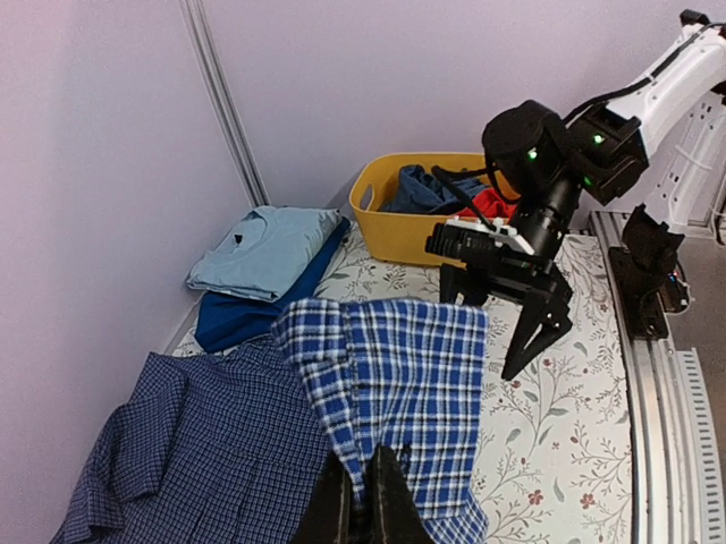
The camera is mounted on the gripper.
i need the depth for the spot at pixel (309, 364) Answer: Approximately 9.5 cm.
Measure the spot at pixel (210, 354) to the spot at pixel (309, 364), straight line. Answer: Approximately 55.5 cm.
The spot at pixel (188, 528) — depth? Answer: Approximately 37.4 cm.
Does the camera see the spot at pixel (399, 118) from a shorter distance than the spot at pixel (210, 354)? Reply YES or NO. Answer: NO.
checking depth order, the spot at pixel (248, 415) or the spot at pixel (289, 248) nearer the camera? Answer: The spot at pixel (248, 415).
